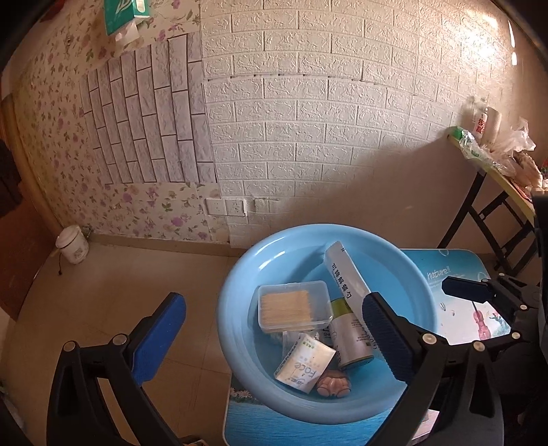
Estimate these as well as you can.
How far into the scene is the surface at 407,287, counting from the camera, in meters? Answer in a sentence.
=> Along the camera's viewing axis, the surface at 407,287 is 0.235 meters out.
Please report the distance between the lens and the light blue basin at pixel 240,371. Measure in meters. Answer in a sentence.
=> From the viewpoint of this photo, the light blue basin at pixel 240,371 is 0.156 meters away.
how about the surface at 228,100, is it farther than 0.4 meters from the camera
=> yes
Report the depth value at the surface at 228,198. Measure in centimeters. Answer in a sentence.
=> In this image, the depth of the surface at 228,198 is roughly 84.8 centimeters.
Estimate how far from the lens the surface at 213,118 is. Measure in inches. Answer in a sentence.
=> In camera coordinates, the surface at 213,118 has a depth of 24.3 inches.
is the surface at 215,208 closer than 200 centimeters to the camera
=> yes
